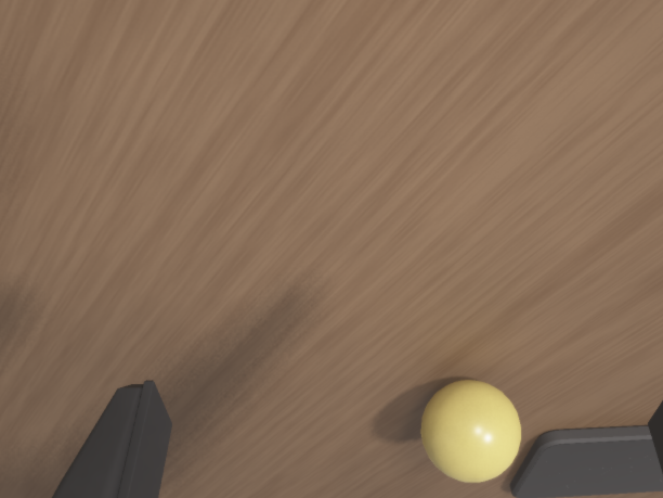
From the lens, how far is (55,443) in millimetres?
322

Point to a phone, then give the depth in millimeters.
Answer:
(621, 459), 365 millimeters

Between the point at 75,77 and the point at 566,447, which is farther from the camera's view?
the point at 566,447

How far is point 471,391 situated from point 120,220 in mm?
157

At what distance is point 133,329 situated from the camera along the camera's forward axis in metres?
0.262

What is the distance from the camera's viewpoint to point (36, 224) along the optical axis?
0.218m

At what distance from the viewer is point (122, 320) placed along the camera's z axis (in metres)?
0.258

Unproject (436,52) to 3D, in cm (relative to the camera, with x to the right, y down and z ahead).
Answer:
(2.8, -5.2, 18.1)

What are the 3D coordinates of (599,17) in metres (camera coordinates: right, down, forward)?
(0.070, -0.060, 0.176)

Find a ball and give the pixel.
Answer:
[470, 431]

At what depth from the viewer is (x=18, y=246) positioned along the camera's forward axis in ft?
0.739

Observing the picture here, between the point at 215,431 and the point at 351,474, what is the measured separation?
0.088 m

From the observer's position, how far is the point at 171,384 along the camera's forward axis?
11.52 inches

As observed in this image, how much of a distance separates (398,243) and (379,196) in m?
0.024

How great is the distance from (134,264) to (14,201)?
0.042 metres

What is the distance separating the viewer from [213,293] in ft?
0.819

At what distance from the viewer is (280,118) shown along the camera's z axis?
0.637 ft
